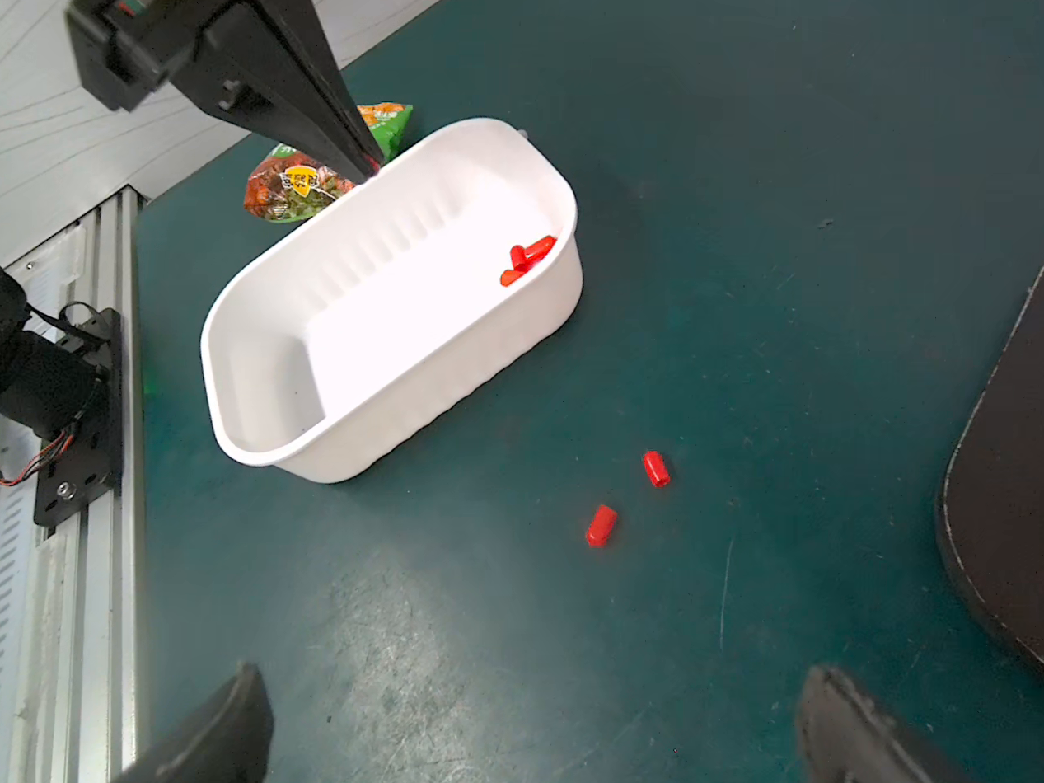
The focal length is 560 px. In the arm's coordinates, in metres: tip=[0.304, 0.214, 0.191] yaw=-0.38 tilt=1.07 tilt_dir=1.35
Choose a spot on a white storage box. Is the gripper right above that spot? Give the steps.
White storage box: at (431, 407)
Where the gripper would land: (643, 758)
Gap right in the picture ≈ -0.112 m
Gap up in the picture ≈ 0.177 m
Picture right, in the arm's axes = (cos(yaw), sin(yaw)) = (cos(-0.38), sin(-0.38)) = (0.929, -0.371)
Picture up, in the arm's axes = (-sin(yaw), cos(yaw)) = (0.371, 0.929)
Move = gap right × picture right + gap up × picture up = -0.112 × (0.929, -0.371) + 0.177 × (0.371, 0.929) = (-0.038, 0.206) m
New position = tip + move = (0.304, 0.214) + (-0.038, 0.206) = (0.266, 0.420) m
Distance to move = √((-0.038)² + 0.206²) = 0.209 m
Lined up (within 0.02 m)? 0.209 ≥ 0.02, so no
